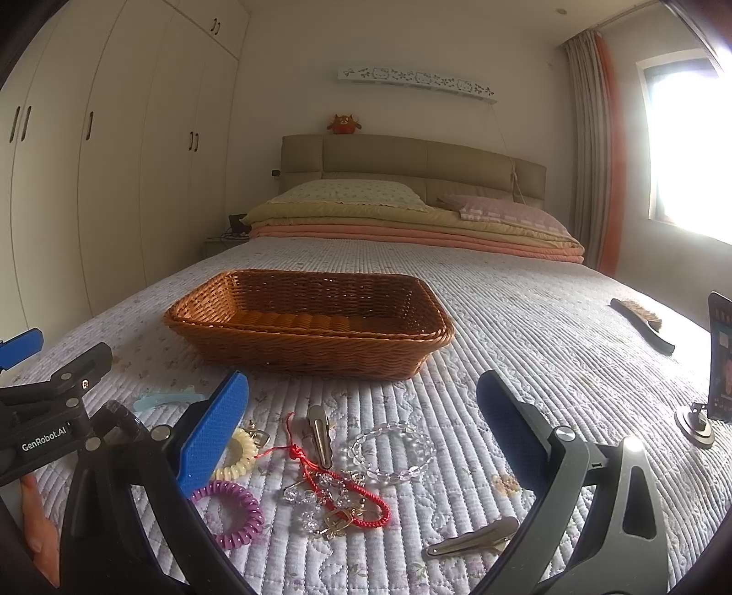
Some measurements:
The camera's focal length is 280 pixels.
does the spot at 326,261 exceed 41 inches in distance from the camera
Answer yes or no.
no
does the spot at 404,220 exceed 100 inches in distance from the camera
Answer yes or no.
no
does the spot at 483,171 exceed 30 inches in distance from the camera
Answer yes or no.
yes
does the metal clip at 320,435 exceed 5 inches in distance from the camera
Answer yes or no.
yes
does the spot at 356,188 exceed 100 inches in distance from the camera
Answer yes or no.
no
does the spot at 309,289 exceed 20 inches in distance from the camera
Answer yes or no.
no
